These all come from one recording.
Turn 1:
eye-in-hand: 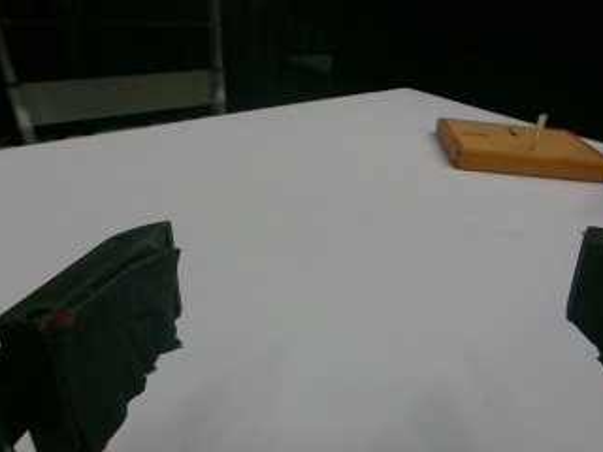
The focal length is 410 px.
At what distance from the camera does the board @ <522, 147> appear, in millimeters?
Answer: It's 417 mm away.
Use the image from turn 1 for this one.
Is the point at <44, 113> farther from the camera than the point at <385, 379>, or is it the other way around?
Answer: The point at <44, 113>, I'd say.
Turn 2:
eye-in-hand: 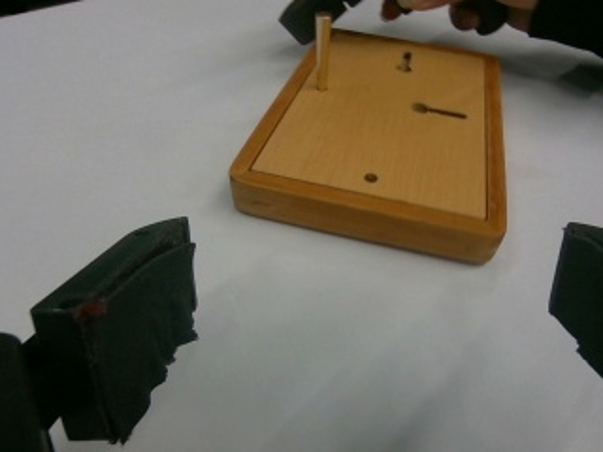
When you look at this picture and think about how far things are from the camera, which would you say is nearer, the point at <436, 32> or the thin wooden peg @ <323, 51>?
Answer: The thin wooden peg @ <323, 51>, I think.
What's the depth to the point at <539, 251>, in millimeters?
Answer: I'd estimate 174 mm.
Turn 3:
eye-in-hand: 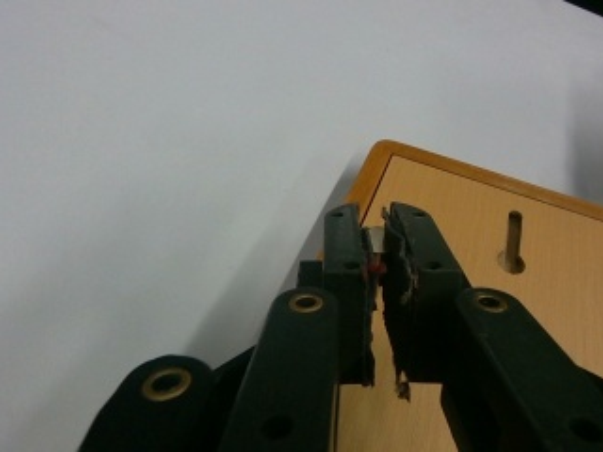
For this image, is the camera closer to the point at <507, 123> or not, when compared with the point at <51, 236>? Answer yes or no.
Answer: No
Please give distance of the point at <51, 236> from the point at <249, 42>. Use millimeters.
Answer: Estimated: 147 mm.
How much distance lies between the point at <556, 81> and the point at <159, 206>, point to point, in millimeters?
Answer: That's roughly 273 mm.
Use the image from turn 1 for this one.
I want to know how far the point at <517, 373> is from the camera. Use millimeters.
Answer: 190 mm, roughly.
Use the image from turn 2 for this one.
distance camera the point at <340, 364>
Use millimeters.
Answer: The camera is 141 mm from the point at <340, 364>.
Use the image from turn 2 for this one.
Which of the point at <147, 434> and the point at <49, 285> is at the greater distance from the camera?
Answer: The point at <49, 285> lies farther out.
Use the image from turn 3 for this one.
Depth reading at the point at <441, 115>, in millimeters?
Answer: The point at <441, 115> sits about 223 mm away.
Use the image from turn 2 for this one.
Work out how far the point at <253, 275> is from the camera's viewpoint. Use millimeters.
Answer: It's roughly 166 mm from the lens.
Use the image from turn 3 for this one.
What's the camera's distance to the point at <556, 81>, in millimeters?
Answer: Depth: 270 mm.
